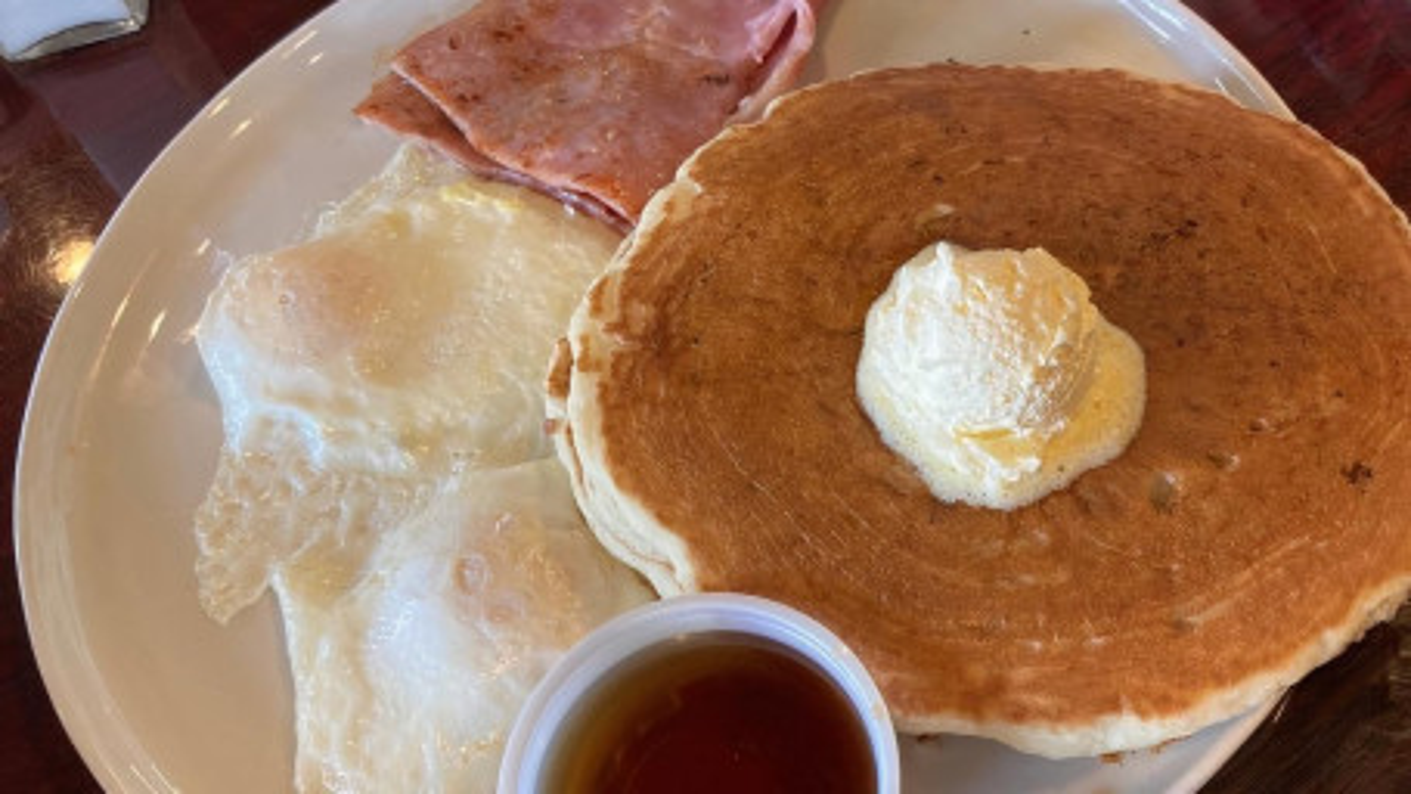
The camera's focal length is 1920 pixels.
<question>What's the camera depth reading for the ham slice at <457, 147>? No need to be exact.</question>
<answer>About 43 cm</answer>
<question>Say the depth of the fried egg at <382, 361>. No need to be exact.</question>
<answer>About 40 cm</answer>
